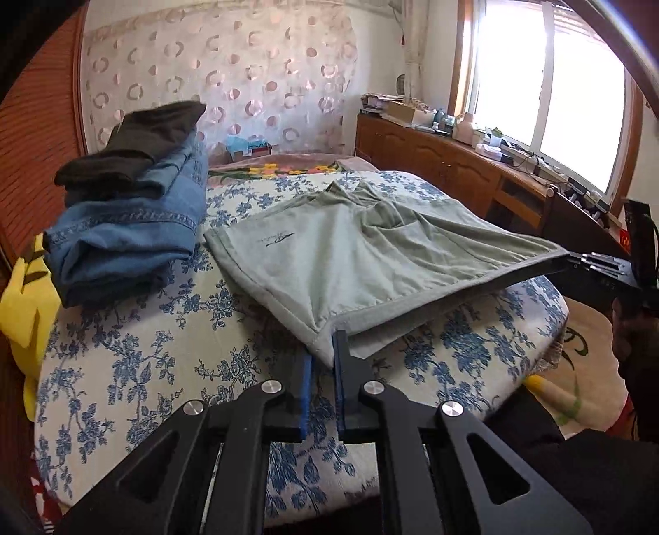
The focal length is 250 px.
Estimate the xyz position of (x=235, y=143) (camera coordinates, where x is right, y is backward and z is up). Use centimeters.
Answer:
(-69.6, -174.1, 106.6)

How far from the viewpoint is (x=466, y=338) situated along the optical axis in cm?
21.2

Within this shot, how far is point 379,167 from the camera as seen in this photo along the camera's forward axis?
1.995 metres

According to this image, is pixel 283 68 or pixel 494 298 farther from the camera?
pixel 283 68

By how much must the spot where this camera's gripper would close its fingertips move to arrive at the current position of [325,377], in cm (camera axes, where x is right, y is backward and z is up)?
(0.2, -4.9, -4.0)

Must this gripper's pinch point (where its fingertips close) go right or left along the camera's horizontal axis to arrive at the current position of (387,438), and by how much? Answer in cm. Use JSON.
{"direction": "right", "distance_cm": 1.7}

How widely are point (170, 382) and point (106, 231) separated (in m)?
0.144

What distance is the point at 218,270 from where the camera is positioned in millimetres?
258

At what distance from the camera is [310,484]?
11.9cm

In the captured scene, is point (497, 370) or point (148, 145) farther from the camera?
point (148, 145)

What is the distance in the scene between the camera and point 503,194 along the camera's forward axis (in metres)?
1.080

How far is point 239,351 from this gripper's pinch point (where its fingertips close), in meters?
0.093

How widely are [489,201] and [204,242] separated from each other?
1.453 meters

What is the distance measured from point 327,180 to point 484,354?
39.6 centimetres

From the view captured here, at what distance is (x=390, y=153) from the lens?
5.971 ft

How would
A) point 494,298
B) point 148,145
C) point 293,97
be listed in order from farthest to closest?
point 293,97 → point 494,298 → point 148,145

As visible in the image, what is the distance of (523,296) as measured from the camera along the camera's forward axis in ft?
0.860

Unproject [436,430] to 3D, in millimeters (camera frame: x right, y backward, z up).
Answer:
(33, -60, -45)

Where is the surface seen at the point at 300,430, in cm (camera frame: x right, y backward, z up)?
(-0.7, -6.5, -4.5)

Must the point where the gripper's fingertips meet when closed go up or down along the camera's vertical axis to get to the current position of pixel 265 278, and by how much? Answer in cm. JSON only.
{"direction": "up", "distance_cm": 3.4}

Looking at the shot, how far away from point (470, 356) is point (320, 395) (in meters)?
0.139

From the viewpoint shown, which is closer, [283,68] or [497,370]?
[497,370]

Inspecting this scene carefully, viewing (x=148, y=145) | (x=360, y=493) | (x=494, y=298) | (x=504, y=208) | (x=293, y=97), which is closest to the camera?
(x=360, y=493)

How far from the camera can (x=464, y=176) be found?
4.208ft

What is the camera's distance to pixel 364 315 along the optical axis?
167 mm

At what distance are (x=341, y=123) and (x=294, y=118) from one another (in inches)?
17.13

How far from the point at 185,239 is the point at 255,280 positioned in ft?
0.265
